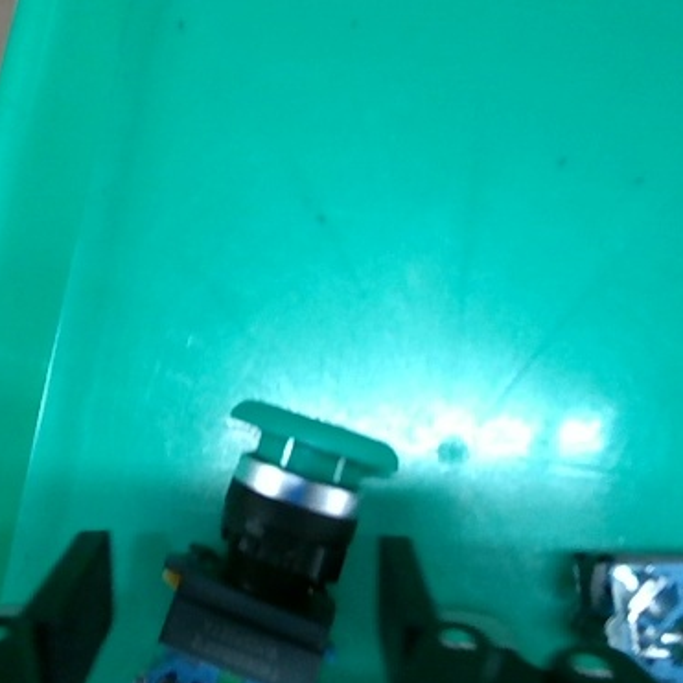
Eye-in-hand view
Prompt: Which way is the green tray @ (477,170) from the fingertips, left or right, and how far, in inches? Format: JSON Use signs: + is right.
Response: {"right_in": 2.4}

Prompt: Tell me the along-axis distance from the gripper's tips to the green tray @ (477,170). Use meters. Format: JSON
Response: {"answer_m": 0.039}

